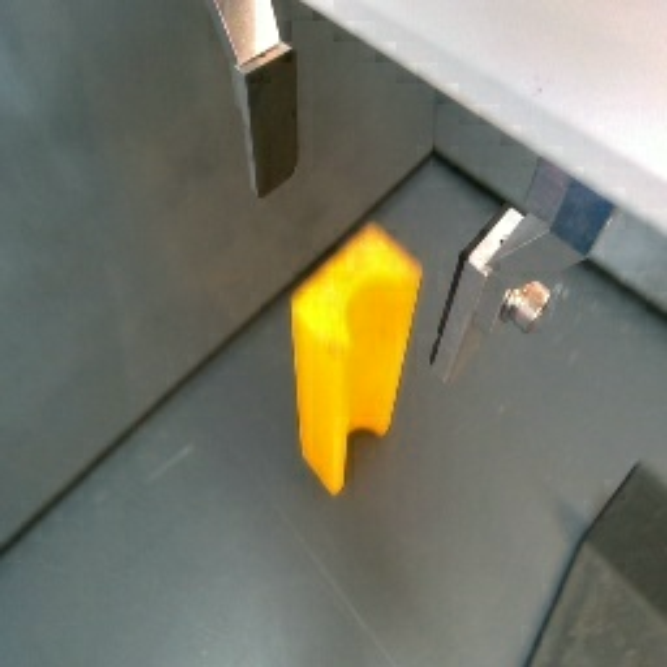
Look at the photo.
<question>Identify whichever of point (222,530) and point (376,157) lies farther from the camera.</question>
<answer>Point (376,157)</answer>
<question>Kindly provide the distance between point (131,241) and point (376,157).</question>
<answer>18.6 centimeters</answer>
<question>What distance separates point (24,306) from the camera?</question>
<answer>20.4 centimeters</answer>
